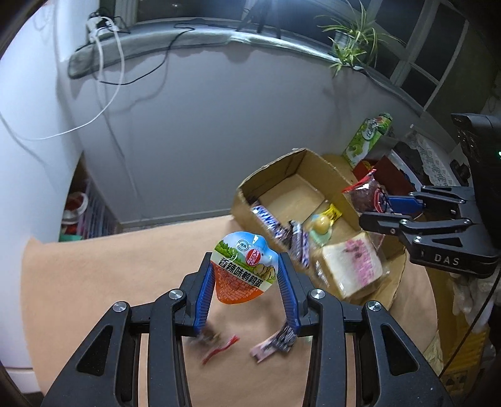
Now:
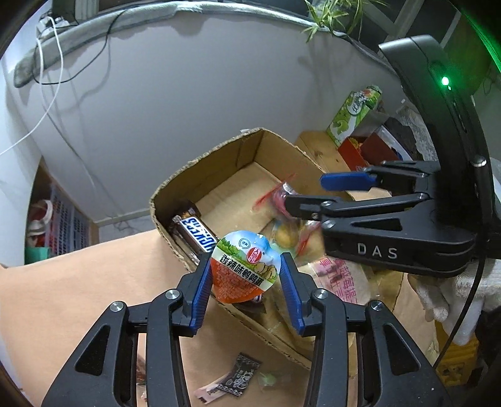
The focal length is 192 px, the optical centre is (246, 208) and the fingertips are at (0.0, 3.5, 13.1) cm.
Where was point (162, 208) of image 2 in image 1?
[245, 194]
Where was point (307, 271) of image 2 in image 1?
[338, 247]
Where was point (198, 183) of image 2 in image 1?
[261, 183]
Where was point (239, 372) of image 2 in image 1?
[289, 328]
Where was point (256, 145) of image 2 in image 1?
[300, 161]
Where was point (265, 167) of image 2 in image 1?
[304, 177]
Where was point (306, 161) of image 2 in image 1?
[335, 174]
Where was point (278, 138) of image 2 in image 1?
[316, 156]
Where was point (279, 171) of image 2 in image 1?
[314, 181]
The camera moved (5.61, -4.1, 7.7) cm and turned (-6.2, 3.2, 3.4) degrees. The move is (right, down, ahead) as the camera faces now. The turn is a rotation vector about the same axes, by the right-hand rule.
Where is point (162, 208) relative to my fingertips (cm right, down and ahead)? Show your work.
Same point in image 1: (245, 194)
Lens distortion: too large to triangulate
Estimated depth ≈ 16.6 cm
Right of the camera ≈ -7.8 cm
Down from the camera ≈ 0.0 cm
Offset = (right, down, depth) − fingertips = (-7.8, 0.0, 16.6) − (0.0, 3.5, 13.1) = (-7.8, -3.5, 3.5) cm
Would the fingertips close on that exact spot? no
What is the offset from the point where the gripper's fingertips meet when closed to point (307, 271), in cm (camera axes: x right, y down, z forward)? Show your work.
Same point in image 1: (338, 247)
Lens distortion: noticeable, but triangulation still works here
With the camera's turn undone = (338, 247) rotated by (6.2, -3.2, -3.4) degrees = (325, 220)
Disparity in y = 220 − 271 = -51 px
Pixels from centre = 220 − 208 = 12 px
Depth = (focal length × move down − pixels from centre × move ahead) / disparity = (192 × (-4.1) − 12 × 7.7) / (-51) = (-787.2 − 92.4) / (-51) = -879.6 / (-51) = 17.2 cm
Right of the camera ≈ 5.8 cm
Down from the camera ≈ 6.1 cm
Offset = (right, down, depth) − fingertips = (5.8, 6.1, 17.2) − (0.0, 3.5, 13.1) = (5.8, 2.6, 4.1) cm
Would the fingertips close on that exact spot? no
